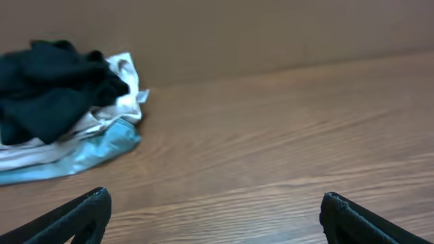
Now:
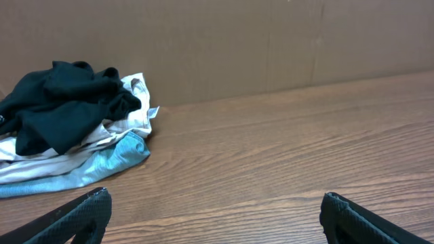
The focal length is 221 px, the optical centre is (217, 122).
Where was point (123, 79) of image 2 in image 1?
[108, 59]
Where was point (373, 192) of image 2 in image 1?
[356, 180]
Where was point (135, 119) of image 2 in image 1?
[124, 105]
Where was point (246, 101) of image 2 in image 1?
[237, 82]
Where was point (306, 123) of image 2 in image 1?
[297, 108]
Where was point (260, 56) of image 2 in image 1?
[252, 36]
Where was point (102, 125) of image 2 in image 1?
[89, 112]
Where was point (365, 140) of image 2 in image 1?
[352, 126]
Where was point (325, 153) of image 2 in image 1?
[313, 140]
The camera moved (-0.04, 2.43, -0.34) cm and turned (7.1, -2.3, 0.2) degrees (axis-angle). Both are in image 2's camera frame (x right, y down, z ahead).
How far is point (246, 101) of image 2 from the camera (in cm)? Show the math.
Same point in image 1: (237, 82)
Lens distortion: small
Without the rotation = (237, 82) rotated by (-7.1, 2.3, -0.2) degrees = (246, 110)
Disparity in y = 110 − 101 = 9 px, too small to triangulate
Estimated depth ≈ 59.8 cm
